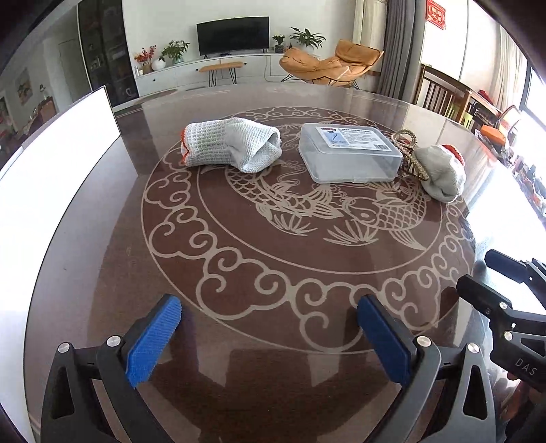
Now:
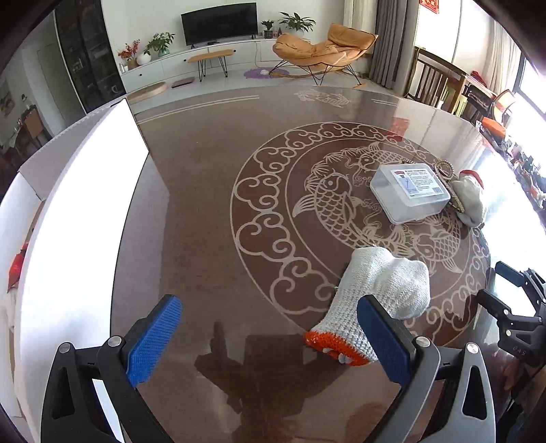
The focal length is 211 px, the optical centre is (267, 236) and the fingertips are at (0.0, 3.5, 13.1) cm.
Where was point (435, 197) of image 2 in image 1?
[375, 151]
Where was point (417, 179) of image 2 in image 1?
[352, 135]
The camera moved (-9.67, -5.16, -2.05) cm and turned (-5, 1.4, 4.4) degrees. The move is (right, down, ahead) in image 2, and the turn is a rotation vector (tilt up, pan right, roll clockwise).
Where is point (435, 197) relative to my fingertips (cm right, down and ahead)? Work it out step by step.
Same point in image 1: (375, 151)
Lens distortion: large, but it mostly cancels out here
Corrected for the turn = (375, 151) rotated by (5, -1.4, -4.4) degrees = (365, 122)
Parallax in y = 122 − 197 = -75 px
Pixels from centre = 122 − 236 = -114 px
Depth = (focal length × move down − pixels from centre × move ahead) ÷ parallax = (211 × (-5.16) − (-114) × (-2.05)) ÷ (-75) = (-1088.76 − 233.7) ÷ (-75) = -1322.46 ÷ (-75) = 17.6 cm
Right of the camera ≈ 18.7 cm
Down from the camera ≈ -4.4 cm
From the fingertips = (right, down, depth) − fingertips = (18.7, -4.4, 17.6) − (0.0, 3.5, 13.1) = (18.7, -7.9, 4.5) cm
Would closing now pinch that exact spot? no
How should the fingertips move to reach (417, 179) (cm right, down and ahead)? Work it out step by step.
Same point in image 1: (352, 135)
Lens distortion: too large to triangulate
Estimated depth ≈ 18.2 cm
Right of the camera ≈ 16.4 cm
Down from the camera ≈ -6.3 cm
From the fingertips = (right, down, depth) − fingertips = (16.4, -6.3, 18.2) − (0.0, 3.5, 13.1) = (16.4, -9.8, 5.1) cm
Would closing now pinch that exact spot? no
